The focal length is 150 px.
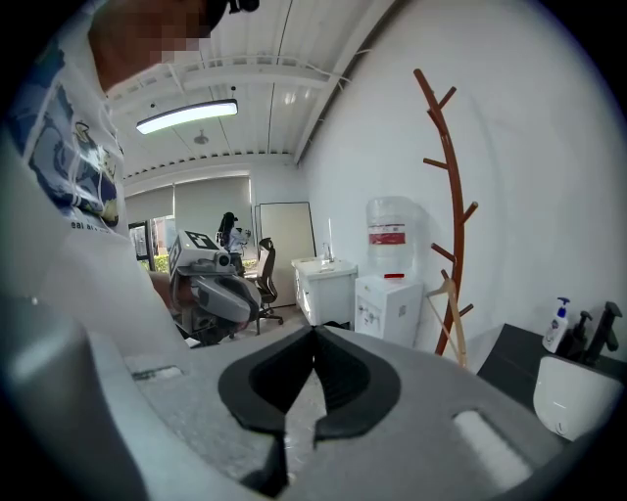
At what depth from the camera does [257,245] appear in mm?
2586

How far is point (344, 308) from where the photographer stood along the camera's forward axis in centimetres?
141.0

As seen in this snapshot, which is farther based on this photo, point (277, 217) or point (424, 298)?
point (277, 217)

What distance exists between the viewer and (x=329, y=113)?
145.3cm

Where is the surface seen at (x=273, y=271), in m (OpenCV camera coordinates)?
(-0.665, 0.339, 2.377)

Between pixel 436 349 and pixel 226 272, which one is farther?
pixel 436 349

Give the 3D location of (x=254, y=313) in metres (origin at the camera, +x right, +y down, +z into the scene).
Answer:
(-0.069, 0.072, 0.157)

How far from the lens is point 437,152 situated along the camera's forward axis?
527 mm

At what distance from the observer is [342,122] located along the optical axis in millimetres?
1257

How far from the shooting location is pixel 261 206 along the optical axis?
244.0 cm

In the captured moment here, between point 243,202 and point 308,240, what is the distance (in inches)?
58.65

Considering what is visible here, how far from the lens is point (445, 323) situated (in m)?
0.376

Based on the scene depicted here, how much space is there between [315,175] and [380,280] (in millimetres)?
1953

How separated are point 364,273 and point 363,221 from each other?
0.452 m

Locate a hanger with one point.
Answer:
(445, 304)

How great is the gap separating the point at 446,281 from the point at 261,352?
0.586m

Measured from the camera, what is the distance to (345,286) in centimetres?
138.3

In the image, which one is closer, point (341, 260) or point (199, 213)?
point (341, 260)

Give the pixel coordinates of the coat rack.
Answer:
(455,210)
